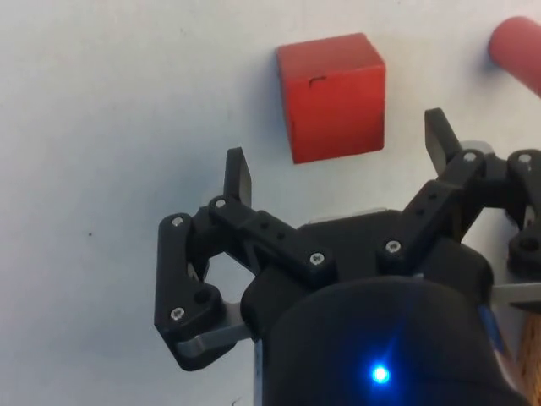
Query: With the cylinder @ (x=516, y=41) as the goal, is the required motion of the block @ (x=331, y=76) to the left or to the right in the image?
Result: right
Query: Is the block @ (x=331, y=76) too wide for the robot's fingers, which open to 7.9 centimetres? (Y/N)
Result: N.
